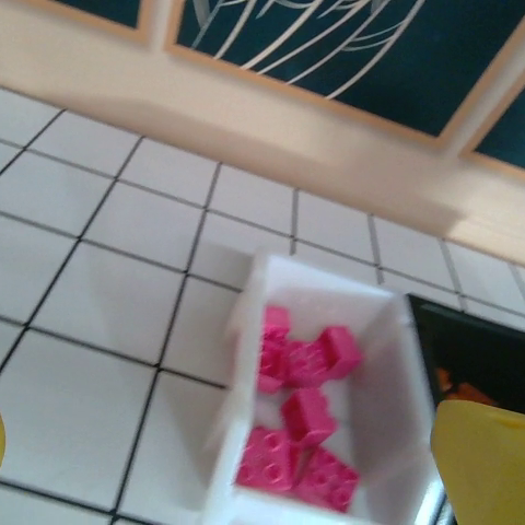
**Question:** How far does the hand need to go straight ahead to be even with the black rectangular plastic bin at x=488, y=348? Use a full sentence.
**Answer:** In the gripper's forward direction, the gap from the tips to the black rectangular plastic bin at x=488, y=348 measures 21 cm.

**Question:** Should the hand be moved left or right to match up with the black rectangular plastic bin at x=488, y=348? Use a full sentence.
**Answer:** To bring the tool in line with the black rectangular plastic bin at x=488, y=348, nudge it right.

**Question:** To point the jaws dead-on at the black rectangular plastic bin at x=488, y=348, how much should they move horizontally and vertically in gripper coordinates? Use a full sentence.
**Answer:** To center the black rectangular plastic bin at x=488, y=348 on the tool axis, the gripper moves 22 cm right and 14 cm down.

